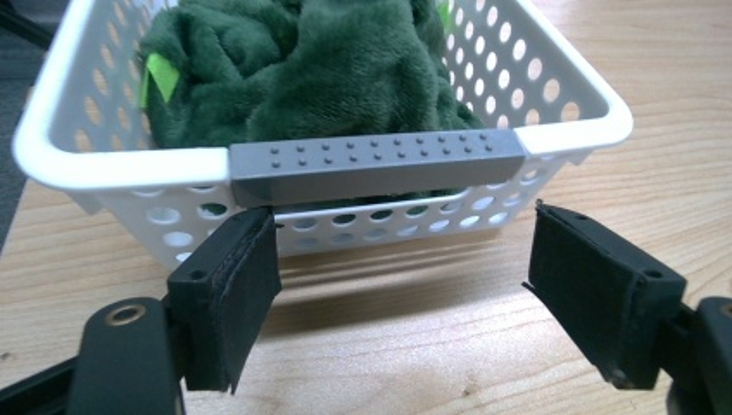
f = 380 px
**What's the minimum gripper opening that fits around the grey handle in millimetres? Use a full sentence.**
The real width of the grey handle is roughly 16 mm.

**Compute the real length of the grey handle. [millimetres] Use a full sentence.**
At its longest, the grey handle measures roughly 81 mm.

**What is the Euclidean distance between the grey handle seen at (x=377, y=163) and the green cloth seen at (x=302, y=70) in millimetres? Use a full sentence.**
The segment joining the grey handle and the green cloth has a length of 38 mm.

